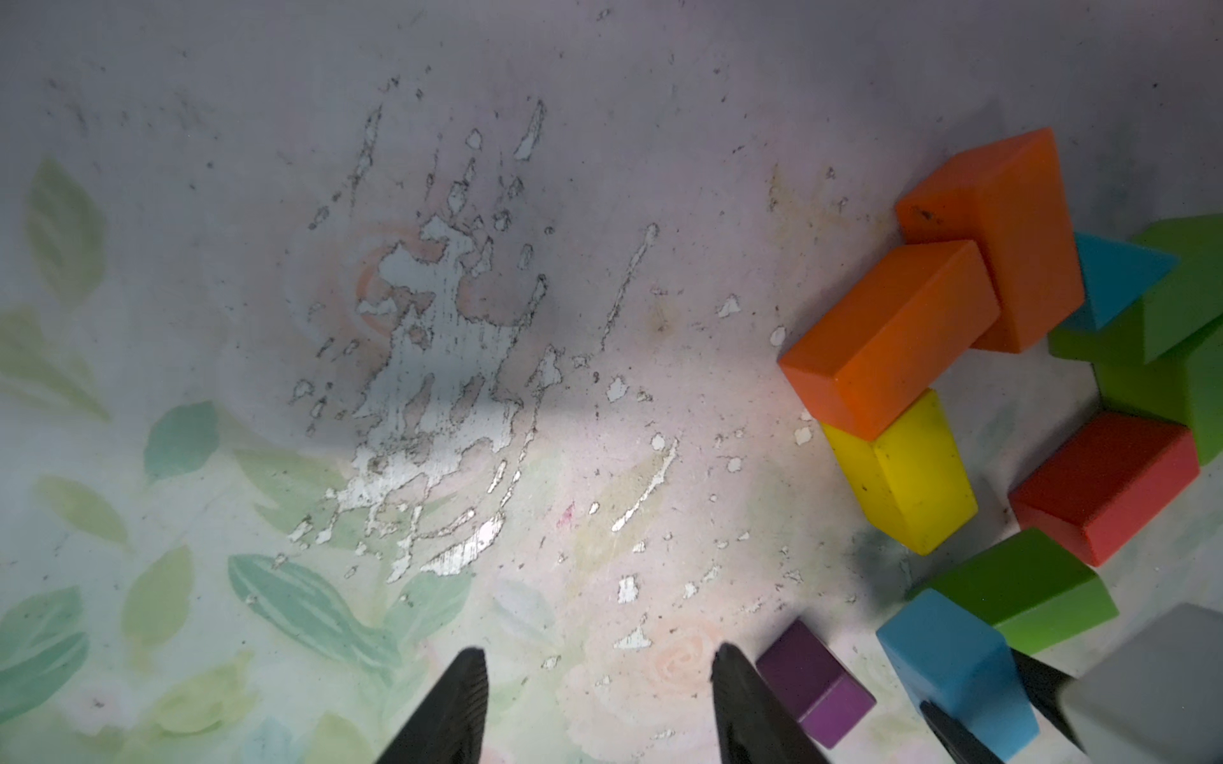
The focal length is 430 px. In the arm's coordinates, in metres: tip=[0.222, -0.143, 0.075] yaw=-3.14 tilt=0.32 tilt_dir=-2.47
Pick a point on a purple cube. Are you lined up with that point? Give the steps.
Purple cube: at (810, 682)
Where the gripper would land: (559, 501)
Gap right in the image ≈ 0.098 m
Gap up in the image ≈ -0.076 m
Image right, in the arm's axes = (cos(yaw), sin(yaw)) = (cos(-3.14), sin(-3.14)) = (-1.000, -0.002)
Image up, in the arm's axes = (-sin(yaw), cos(yaw)) = (0.002, -1.000)
Move = gap right × image right + gap up × image up = 0.098 × (-1.000, -0.002) + (-0.076) × (0.002, -1.000) = (-0.098, 0.076) m
Goal = tip + move = (0.222, -0.143) + (-0.098, 0.076) = (0.124, -0.067) m
Length of the move = √((-0.098)² + 0.076²) = 0.124 m
Lined up (within 0.02 m)? 0.124 ≥ 0.02, so no
